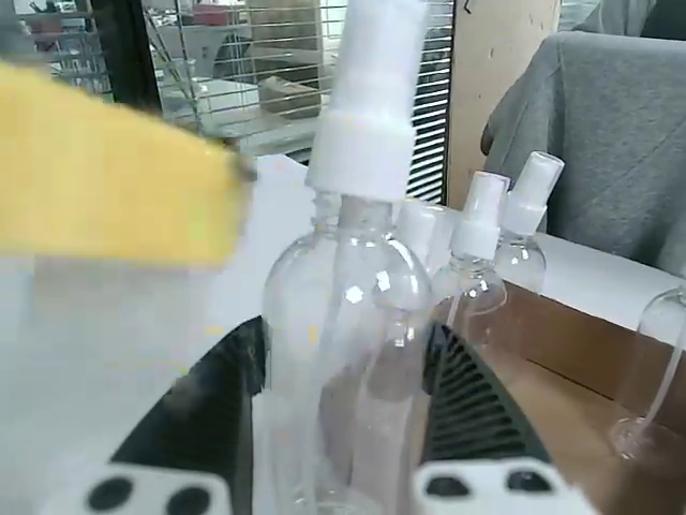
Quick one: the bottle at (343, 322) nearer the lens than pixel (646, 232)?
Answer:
Yep
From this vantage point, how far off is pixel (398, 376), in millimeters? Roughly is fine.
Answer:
118 millimetres
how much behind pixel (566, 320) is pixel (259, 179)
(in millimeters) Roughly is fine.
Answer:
389 millimetres
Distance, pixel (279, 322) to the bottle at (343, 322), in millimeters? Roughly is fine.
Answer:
17 millimetres
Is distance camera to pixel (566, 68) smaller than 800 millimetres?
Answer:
Yep
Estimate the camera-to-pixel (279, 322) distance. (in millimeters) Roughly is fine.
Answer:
115 millimetres
